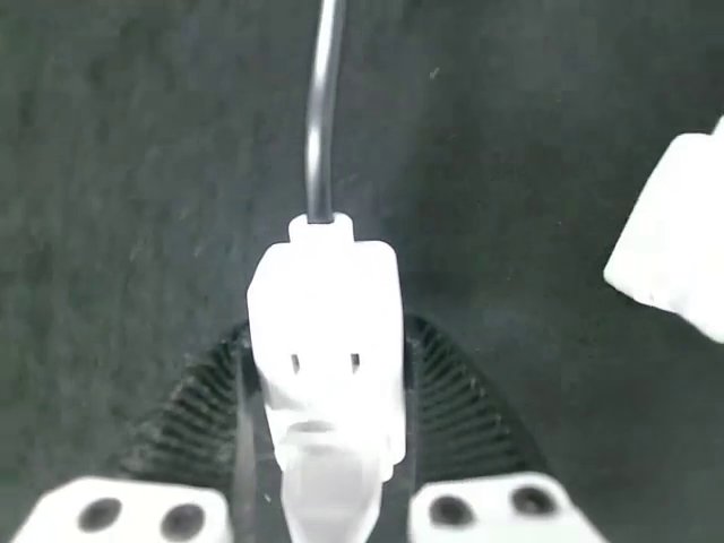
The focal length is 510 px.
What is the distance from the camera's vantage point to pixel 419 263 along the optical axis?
0.540 ft

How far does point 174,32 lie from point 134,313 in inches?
3.38

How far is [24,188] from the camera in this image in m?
0.151

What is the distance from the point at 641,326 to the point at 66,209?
0.187 metres

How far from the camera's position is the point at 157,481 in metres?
0.081

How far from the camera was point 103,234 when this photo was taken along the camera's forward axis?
157 millimetres

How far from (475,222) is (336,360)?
0.072 metres

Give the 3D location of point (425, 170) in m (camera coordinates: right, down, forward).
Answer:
(0.021, -0.028, 0.155)

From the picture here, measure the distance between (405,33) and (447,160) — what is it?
0.122 ft

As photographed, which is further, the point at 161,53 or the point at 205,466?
the point at 161,53

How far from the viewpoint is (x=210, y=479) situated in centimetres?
8.3

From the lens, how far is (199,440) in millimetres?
90

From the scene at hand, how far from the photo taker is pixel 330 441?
12.0 cm

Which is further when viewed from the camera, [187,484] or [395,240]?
[395,240]

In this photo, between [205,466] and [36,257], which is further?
[36,257]

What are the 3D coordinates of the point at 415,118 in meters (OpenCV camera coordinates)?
(0.018, -0.043, 0.150)

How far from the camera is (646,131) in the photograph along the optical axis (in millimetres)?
153

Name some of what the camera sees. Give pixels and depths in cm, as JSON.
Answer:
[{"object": "outlet socket", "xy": [329, 328], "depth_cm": 11.2}]
